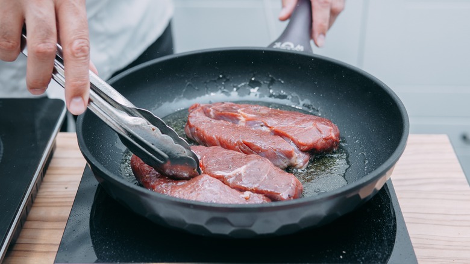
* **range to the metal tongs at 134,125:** 527 mm
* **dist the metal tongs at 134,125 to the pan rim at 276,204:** 128 mm
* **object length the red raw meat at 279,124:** 133 mm
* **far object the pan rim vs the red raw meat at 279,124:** The red raw meat
